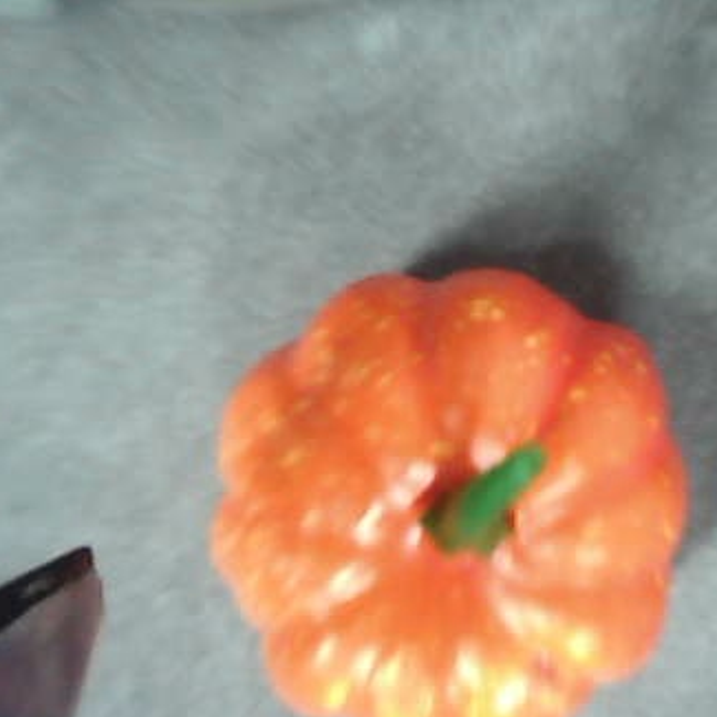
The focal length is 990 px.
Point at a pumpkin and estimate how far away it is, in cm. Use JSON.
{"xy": [451, 517], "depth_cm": 14.6}
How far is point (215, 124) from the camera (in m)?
0.200
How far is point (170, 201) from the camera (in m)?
0.202
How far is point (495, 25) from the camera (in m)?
0.192
